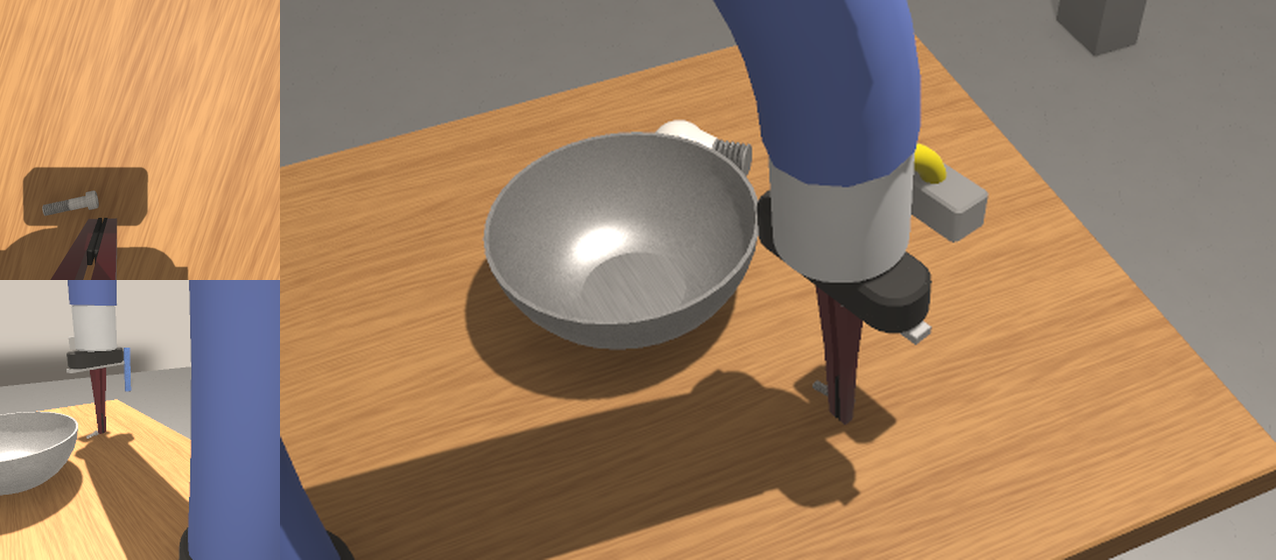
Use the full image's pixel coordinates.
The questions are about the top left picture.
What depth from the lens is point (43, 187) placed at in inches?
6.21

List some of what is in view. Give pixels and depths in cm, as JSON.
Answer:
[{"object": "bolt", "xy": [72, 204], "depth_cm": 15.1}]

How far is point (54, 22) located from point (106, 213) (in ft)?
0.345

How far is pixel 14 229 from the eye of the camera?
0.518 ft

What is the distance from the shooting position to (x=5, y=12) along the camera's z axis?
153 mm

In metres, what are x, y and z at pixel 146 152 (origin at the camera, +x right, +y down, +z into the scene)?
(0.003, 0.006, 0.159)

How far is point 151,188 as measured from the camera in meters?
0.160

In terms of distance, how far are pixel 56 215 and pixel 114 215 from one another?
31 millimetres

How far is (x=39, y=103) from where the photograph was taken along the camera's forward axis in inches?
6.13

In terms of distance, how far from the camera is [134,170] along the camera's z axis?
159 millimetres

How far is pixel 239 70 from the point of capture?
0.522 ft

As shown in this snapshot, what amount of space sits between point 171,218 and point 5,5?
143 millimetres

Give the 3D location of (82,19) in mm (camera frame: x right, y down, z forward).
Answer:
(-30, -63, 155)

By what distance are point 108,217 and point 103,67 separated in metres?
0.080

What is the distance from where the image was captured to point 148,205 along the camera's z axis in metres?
0.160
